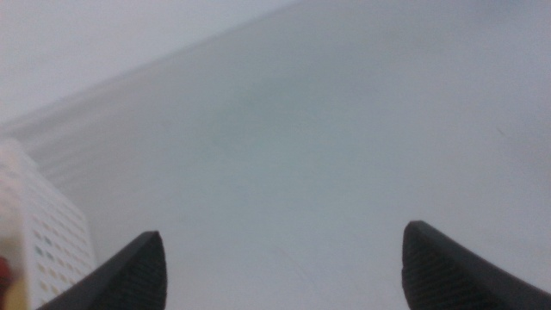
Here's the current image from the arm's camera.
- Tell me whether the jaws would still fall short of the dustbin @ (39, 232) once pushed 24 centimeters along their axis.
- no
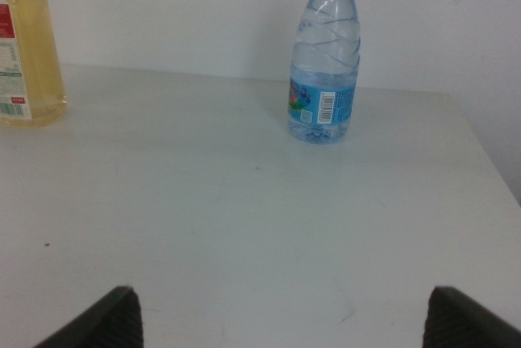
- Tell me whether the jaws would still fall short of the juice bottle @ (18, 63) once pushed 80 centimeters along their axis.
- no
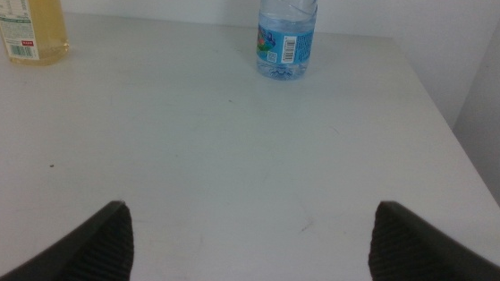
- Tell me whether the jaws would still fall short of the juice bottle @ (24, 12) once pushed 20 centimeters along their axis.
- yes
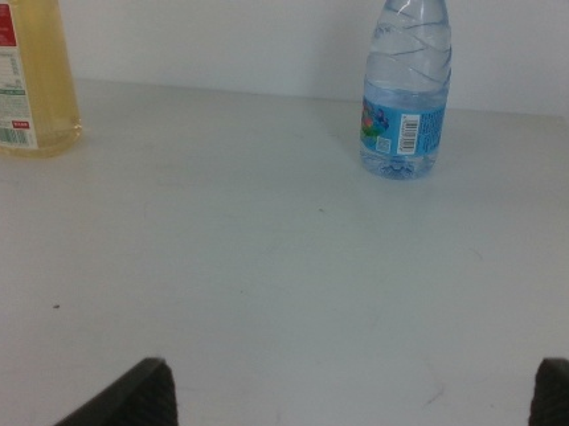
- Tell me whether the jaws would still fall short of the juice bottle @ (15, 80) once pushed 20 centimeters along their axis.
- yes
